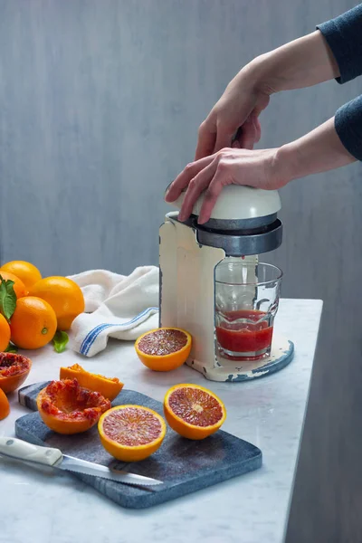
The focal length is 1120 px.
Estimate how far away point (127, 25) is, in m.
1.825
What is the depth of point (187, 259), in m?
1.240
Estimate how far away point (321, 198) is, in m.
1.796
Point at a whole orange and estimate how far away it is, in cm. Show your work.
Position in the image: (61, 299)
Edges: (43, 279), (76, 316)
Apparent size = √((76 - 43)² + (316 - 279)²) = 50 px
Physical size ≈ 5.8 cm
Distance = focal length × physical size / apparent size = 1120 × 5.8 / 50 = 129.9 cm
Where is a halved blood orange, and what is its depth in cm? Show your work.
Position in the image: (70, 406)
Edges: (36, 403), (109, 408)
Apparent size = √((109 - 36)² + (408 - 403)²) = 73 px
Physical size ≈ 7.2 cm
Distance = focal length × physical size / apparent size = 1120 × 7.2 / 73 = 110.5 cm
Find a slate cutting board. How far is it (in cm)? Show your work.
Position in the image: (162, 464)
Edges: (15, 430), (260, 466)
Apparent size = √((260 - 15)² + (466 - 430)²) = 248 px
Physical size ≈ 22.9 cm
Distance = focal length × physical size / apparent size = 1120 × 22.9 / 248 = 103.4 cm
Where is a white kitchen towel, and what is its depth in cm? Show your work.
Position in the image: (115, 308)
Edges: (70, 343), (158, 272)
Apparent size = √((158 - 70)² + (343 - 272)²) = 113 px
Physical size ≈ 14.0 cm
Distance = focal length × physical size / apparent size = 1120 × 14.0 / 113 = 138.8 cm
